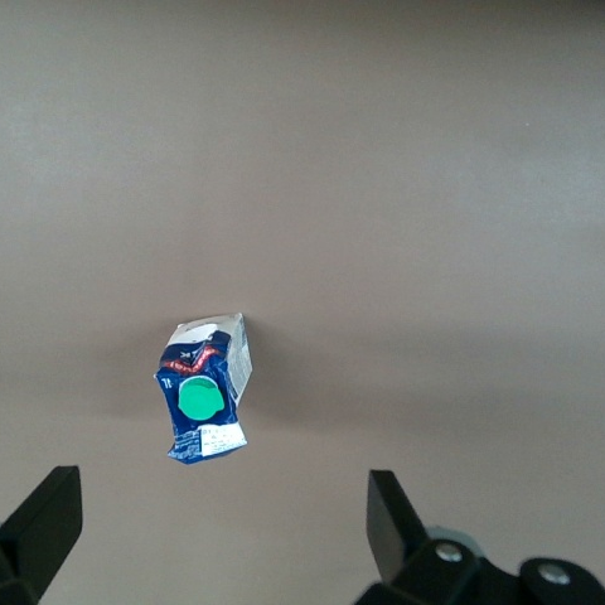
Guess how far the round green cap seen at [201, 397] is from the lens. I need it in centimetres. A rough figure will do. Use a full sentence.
Relative to the camera, the round green cap seen at [201, 397] sits at a depth of 37 centimetres.
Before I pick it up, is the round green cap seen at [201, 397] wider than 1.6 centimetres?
Yep
